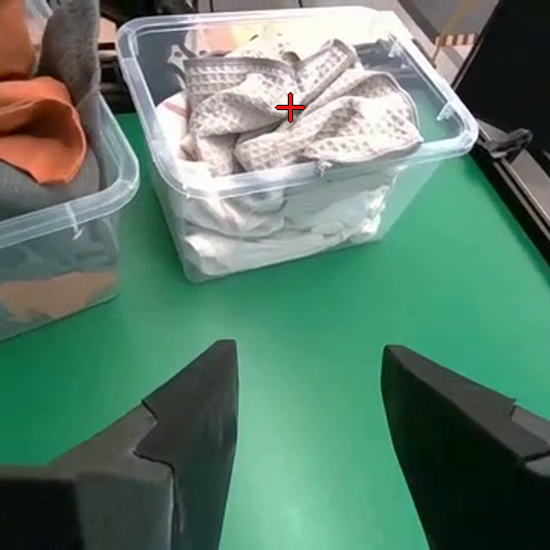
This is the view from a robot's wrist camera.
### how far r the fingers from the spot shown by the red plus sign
31.4 centimetres.

